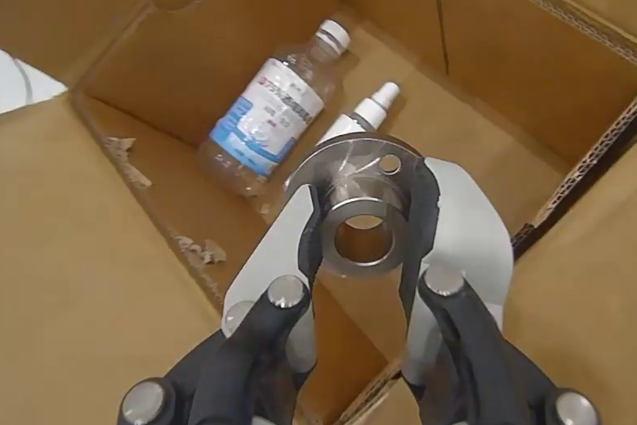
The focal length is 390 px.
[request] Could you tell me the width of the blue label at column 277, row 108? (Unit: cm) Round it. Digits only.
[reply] 6
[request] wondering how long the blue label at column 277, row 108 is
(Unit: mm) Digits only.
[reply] 90
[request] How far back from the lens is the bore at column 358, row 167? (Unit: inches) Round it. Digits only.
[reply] 5
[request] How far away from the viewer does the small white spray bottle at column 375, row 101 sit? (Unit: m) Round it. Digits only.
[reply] 0.35
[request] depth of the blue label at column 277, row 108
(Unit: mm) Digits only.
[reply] 340
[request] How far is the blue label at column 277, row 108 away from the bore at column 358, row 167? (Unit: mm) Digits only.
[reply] 238
